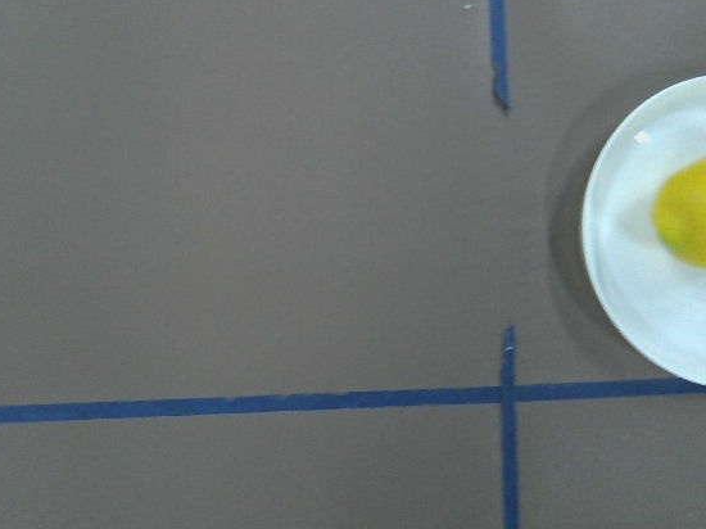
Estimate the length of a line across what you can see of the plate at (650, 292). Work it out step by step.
True span ≈ 15.3 cm
Edges: (643, 103), (643, 355)
Apparent span = 355 - 103 = 252 px
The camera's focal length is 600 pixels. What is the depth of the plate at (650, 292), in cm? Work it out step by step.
Distance = focal length * true span / apparent span = 600 * 15.3 / 252 = 36.4 cm
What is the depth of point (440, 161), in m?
0.38
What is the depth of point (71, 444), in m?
0.36
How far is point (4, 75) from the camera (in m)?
0.37
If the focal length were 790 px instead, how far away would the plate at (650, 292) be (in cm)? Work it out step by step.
Distance = focal length * true span / apparent span = 790 * 15.3 / 252 = 48.0 cm
